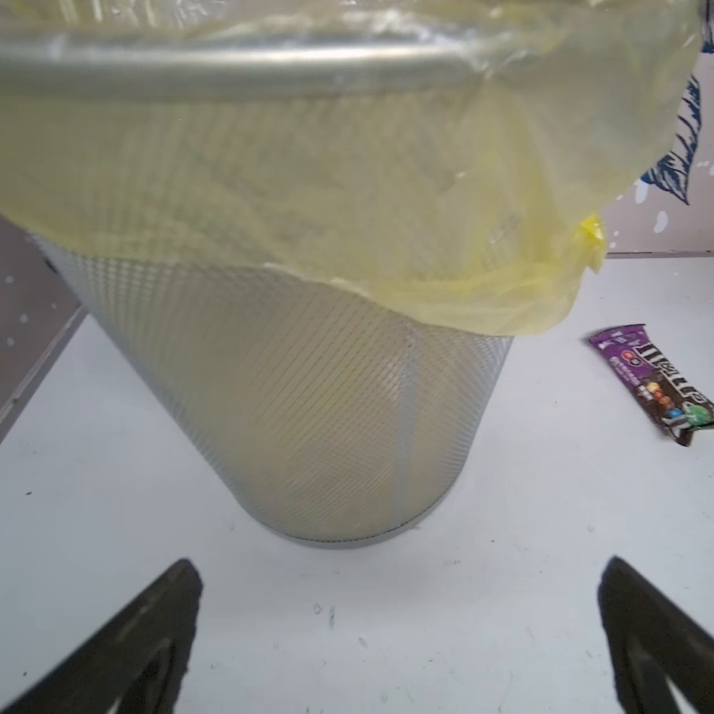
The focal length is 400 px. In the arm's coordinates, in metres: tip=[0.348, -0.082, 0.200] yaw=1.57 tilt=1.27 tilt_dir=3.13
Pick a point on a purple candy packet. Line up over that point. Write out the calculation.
Purple candy packet: pixel (673, 403)
Spot straight below the gripper: (387, 700)
Error right in the picture: about 0.243 m
Error up in the picture: about 0.181 m
Picture right, in the arm's axes = (cos(yaw), sin(yaw)) = (cos(1.57), sin(1.57)) = (0.001, 1.000)
Picture up, in the arm's axes = (-sin(yaw), cos(yaw)) = (-1.000, 0.001)
Move = error right * picture right + error up * picture up = 0.243 * (0.001, 1.000) + 0.181 * (-1.000, 0.001) = (-0.181, 0.243) m
Goal = tip + move = (0.348, -0.082) + (-0.181, 0.243) = (0.167, 0.161) m
Distance to move = sqrt((-0.181)^2 + 0.243^2) = 0.303 m
Lined up already (within 0.02 m)? 0.303 >= 0.02, so no
